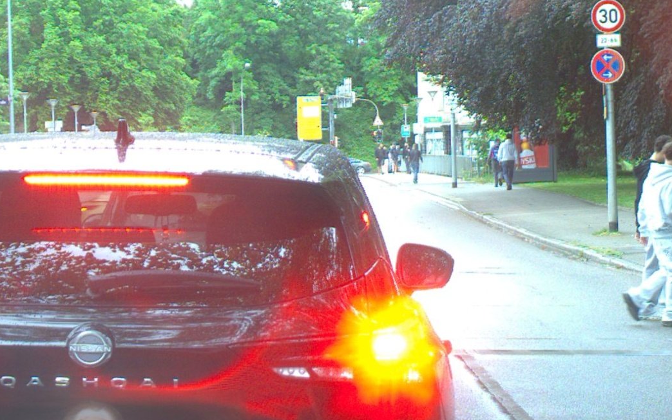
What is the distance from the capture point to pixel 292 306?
16.9 ft

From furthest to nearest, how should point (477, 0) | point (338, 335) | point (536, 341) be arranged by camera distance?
point (477, 0) → point (536, 341) → point (338, 335)

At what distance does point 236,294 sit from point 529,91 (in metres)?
53.1

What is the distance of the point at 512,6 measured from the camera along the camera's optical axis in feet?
177

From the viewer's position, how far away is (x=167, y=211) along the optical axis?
523 centimetres

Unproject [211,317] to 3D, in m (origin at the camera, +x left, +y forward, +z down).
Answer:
(0.29, 5.13, 0.25)

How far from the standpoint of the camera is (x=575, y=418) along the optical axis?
13.4 metres

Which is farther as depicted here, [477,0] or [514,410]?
[477,0]

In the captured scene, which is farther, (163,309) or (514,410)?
(514,410)

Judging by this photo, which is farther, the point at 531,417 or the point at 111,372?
the point at 531,417

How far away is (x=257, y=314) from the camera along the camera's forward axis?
5270 mm

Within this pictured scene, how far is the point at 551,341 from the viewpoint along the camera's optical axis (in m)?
19.1

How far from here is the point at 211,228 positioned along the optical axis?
509cm

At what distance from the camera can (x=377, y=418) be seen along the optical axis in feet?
17.0

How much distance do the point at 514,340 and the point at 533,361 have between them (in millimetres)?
1828

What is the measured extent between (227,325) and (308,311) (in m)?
0.20

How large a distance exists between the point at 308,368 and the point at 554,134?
212 ft

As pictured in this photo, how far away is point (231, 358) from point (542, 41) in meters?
54.0

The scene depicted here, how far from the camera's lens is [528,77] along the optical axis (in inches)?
2481

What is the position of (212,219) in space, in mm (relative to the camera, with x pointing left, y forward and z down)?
(287, 5117, 22)

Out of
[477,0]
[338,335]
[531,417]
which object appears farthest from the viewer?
[477,0]

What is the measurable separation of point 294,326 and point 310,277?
0.12 metres

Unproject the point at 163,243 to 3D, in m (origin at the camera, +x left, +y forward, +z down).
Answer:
(0.40, 5.17, 0.08)
